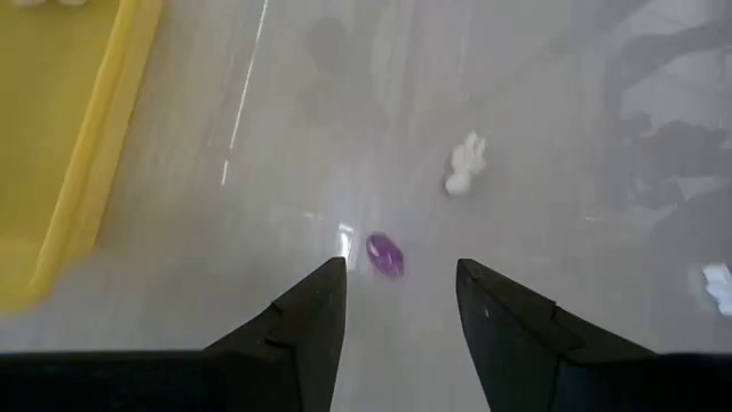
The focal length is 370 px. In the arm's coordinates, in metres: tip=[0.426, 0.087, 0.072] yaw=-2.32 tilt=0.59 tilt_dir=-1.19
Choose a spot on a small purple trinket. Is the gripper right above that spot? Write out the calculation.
Small purple trinket: at (384, 253)
Where the gripper would land: (347, 275)
Gap right in the picture: about 0.019 m
Gap up in the picture: about 0.011 m
Picture right, in the arm's axes = (cos(yaw), sin(yaw)) = (cos(-2.32), sin(-2.32)) = (-0.681, -0.732)
Picture up, in the arm's axes = (-sin(yaw), cos(yaw)) = (0.732, -0.681)
Move = gap right * picture right + gap up * picture up = 0.019 * (-0.681, -0.732) + 0.011 * (0.732, -0.681) = (-0.005, -0.021) m
Target = tip + move = (0.426, 0.087) + (-0.005, -0.021) = (0.421, 0.066) m
Distance to move = sqrt((-0.005)^2 + (-0.021)^2) = 0.022 m
Lined up (within 0.02 m)? 0.022 >= 0.02, so no
